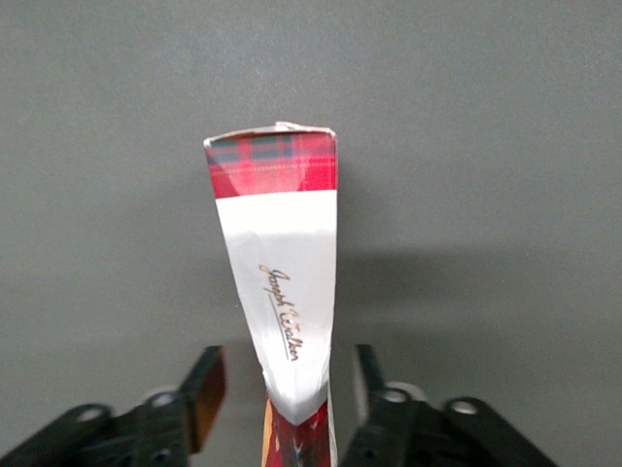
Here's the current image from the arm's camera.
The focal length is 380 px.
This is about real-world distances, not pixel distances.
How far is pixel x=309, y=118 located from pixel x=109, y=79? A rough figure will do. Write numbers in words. Eleven centimetres.
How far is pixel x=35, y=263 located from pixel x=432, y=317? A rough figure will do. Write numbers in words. Twenty-five centimetres.
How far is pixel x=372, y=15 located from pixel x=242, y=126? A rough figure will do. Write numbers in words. Nine centimetres.
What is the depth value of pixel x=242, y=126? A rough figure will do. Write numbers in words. Twenty-one centimetres.
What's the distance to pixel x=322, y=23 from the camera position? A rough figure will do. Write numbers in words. Twenty centimetres.
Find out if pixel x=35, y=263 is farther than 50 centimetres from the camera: No.
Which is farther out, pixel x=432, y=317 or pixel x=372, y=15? Pixel x=432, y=317.
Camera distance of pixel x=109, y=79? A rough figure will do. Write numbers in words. Twenty-one centimetres.
